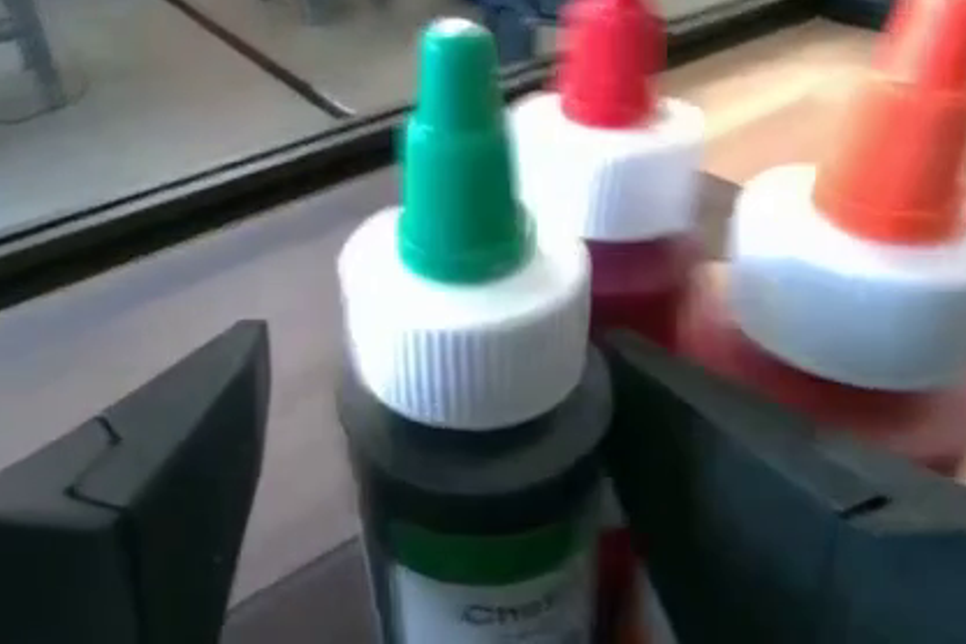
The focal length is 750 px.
> If the end effector wanted to touch the red-capped bottle at pixel column 846, row 316, how should it shift along each of its own axes, in cm?
Right: 5.1 cm; up: 1.2 cm; back: 0.9 cm
